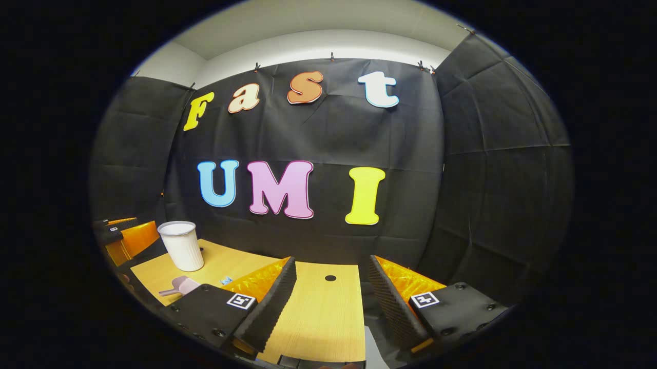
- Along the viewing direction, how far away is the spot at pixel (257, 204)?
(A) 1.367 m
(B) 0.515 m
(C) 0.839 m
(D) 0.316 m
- C
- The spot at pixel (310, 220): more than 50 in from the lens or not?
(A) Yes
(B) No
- B
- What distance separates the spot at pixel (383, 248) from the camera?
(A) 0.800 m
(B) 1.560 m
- A
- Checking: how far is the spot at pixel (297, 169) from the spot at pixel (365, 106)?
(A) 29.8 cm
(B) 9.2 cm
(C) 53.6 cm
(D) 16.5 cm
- C
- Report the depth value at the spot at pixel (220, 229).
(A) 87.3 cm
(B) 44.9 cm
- A
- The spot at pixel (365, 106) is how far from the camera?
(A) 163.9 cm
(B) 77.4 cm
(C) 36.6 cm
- B
